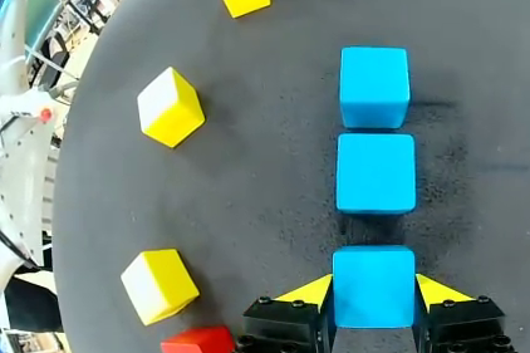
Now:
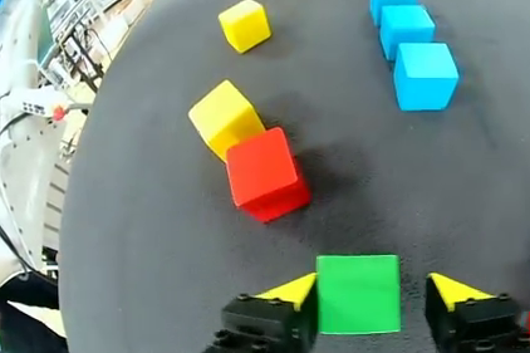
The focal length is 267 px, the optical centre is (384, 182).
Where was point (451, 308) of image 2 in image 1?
on the gripper
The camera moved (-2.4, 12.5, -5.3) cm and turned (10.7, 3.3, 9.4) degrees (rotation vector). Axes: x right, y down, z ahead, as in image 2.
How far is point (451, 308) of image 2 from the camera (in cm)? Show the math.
Same point in image 1: it moves with the camera, so can't triangulate
Depth ≈ 7.5 cm
